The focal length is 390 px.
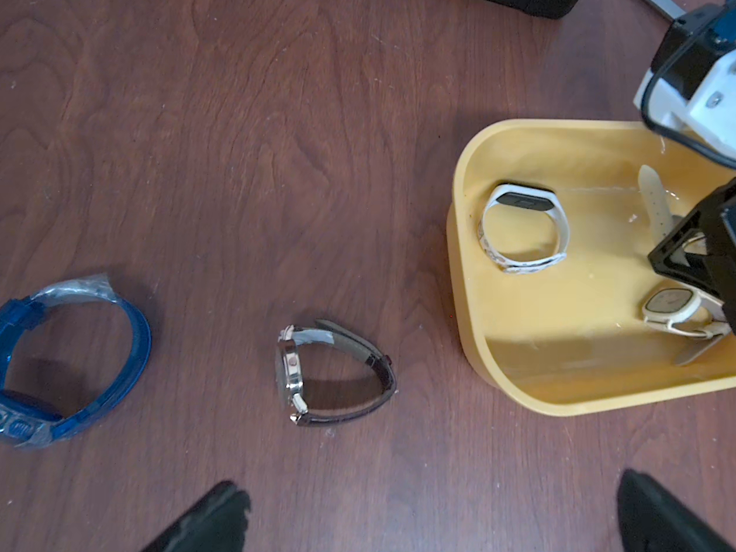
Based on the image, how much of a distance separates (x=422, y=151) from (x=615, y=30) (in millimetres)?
232

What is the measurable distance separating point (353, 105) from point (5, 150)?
0.205 metres

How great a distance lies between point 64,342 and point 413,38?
0.296 meters

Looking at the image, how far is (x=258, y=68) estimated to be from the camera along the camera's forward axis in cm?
29.3

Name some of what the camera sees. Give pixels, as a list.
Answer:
- white band watch [522,228]
- storage box [584,397]

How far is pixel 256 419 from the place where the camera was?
0.804 feet

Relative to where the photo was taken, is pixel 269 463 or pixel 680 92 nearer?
pixel 680 92

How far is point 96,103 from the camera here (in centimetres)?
28.0

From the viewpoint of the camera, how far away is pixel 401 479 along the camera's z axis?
241mm

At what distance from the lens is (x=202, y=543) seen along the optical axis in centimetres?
8.4

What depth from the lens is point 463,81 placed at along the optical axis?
0.302 m

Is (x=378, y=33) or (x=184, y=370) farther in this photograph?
(x=378, y=33)

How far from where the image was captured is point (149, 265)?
0.854ft

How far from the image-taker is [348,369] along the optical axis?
0.253 metres

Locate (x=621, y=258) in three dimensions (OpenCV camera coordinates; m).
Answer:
(0.198, -0.013, 0.276)

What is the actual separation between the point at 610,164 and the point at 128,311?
12.64 inches

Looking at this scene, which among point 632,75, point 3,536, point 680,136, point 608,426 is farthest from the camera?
point 632,75

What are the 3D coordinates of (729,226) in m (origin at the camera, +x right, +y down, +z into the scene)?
(0.186, -0.024, 0.171)
